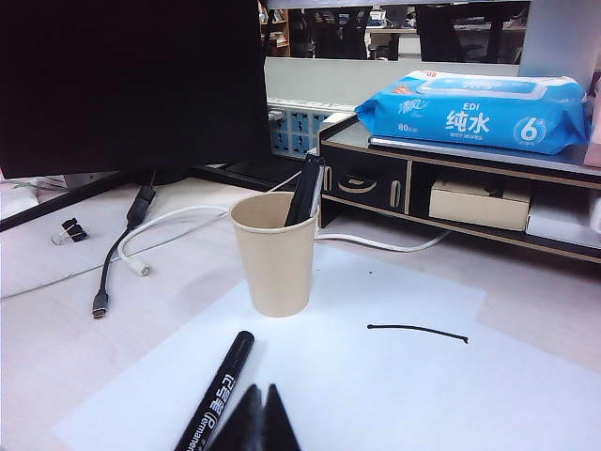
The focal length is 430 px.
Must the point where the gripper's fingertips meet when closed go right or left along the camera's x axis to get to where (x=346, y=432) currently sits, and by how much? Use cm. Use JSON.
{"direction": "right", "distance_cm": 3.5}

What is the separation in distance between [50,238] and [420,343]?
1.478 feet

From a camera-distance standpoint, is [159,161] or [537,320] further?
[159,161]

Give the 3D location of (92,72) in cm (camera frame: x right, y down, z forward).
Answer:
(-26.1, -18.5, 52.6)

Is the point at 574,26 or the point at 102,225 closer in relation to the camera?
the point at 574,26

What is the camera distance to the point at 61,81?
52.7 centimetres

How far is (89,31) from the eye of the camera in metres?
0.503

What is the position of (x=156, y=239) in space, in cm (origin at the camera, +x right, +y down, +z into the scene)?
(-18.0, 1.8, 51.4)

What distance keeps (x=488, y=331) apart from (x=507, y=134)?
0.170m

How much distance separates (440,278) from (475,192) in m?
0.091

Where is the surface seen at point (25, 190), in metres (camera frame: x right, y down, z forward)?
(-0.418, -0.050, 0.640)

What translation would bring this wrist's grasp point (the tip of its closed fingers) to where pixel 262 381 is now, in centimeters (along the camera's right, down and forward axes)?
(-2.3, 7.8, 21.8)

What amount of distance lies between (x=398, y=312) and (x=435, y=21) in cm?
126.8

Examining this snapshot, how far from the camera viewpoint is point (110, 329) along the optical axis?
0.370 meters

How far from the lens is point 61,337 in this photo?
1.191 ft

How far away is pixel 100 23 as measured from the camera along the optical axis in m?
0.500

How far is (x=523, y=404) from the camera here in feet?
0.944

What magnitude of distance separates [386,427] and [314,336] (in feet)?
0.316

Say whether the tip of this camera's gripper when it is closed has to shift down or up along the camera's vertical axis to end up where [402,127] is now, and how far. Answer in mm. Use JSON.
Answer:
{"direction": "up", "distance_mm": 133}

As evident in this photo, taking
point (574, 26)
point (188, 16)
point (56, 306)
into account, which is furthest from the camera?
point (188, 16)

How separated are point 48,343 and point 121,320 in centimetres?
5.8

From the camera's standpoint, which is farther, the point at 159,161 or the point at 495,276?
the point at 159,161

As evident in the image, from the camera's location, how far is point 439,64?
597 millimetres

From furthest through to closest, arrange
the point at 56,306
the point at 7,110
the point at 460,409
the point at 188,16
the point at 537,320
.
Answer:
1. the point at 7,110
2. the point at 188,16
3. the point at 56,306
4. the point at 537,320
5. the point at 460,409

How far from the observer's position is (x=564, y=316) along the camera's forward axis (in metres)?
0.365

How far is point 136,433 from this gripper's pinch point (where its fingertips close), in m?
0.230

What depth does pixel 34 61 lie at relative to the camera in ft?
1.683
